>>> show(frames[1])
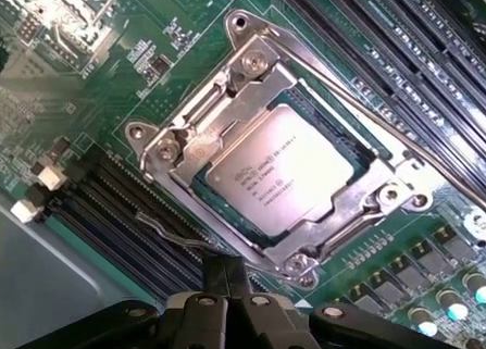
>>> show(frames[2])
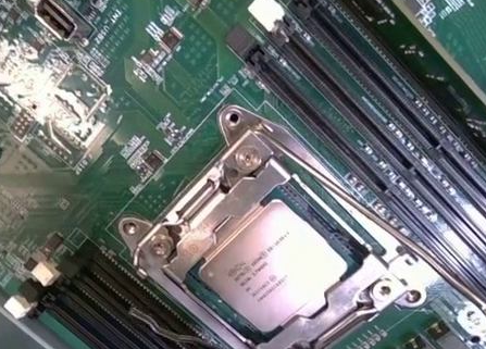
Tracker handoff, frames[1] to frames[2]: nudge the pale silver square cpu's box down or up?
Down.
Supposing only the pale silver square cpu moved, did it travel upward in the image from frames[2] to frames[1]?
Yes.
